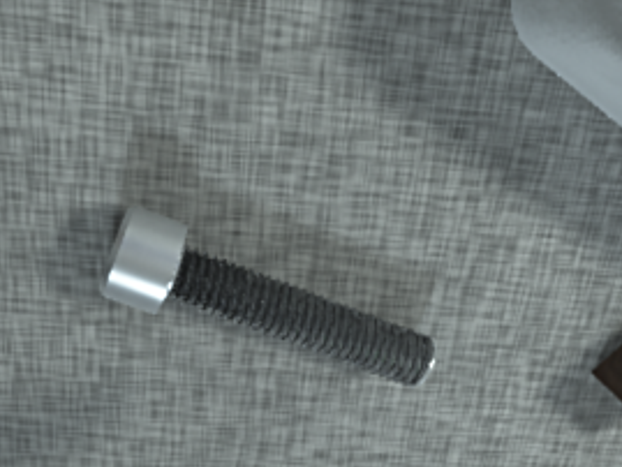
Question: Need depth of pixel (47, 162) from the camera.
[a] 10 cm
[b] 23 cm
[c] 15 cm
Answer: b

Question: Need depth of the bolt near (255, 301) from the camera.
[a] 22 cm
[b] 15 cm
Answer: a

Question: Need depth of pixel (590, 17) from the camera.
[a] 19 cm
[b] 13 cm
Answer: a

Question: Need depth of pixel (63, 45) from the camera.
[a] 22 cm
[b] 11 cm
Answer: a

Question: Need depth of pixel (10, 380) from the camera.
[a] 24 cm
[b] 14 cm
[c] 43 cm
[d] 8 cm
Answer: a

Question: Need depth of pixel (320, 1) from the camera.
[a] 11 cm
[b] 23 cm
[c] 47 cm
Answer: b

